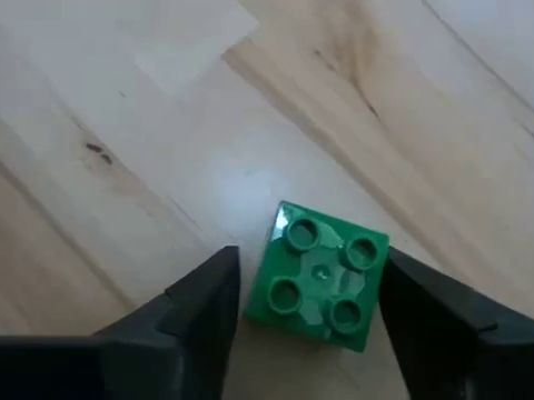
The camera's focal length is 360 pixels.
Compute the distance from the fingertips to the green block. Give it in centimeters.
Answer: 1.9 cm
